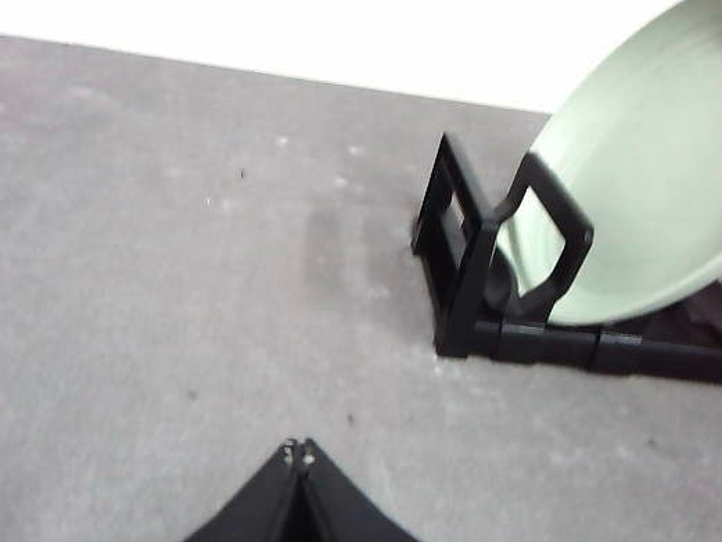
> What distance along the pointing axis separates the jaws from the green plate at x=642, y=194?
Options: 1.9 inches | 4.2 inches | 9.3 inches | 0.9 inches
9.3 inches
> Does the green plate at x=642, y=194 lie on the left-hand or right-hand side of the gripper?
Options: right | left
right
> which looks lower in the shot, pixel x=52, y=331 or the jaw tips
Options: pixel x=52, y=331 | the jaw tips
the jaw tips
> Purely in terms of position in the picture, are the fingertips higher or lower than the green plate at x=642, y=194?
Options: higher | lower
lower
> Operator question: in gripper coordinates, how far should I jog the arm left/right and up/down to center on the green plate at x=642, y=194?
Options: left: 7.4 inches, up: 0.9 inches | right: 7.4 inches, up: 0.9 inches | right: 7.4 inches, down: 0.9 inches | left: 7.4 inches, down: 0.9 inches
right: 7.4 inches, up: 0.9 inches
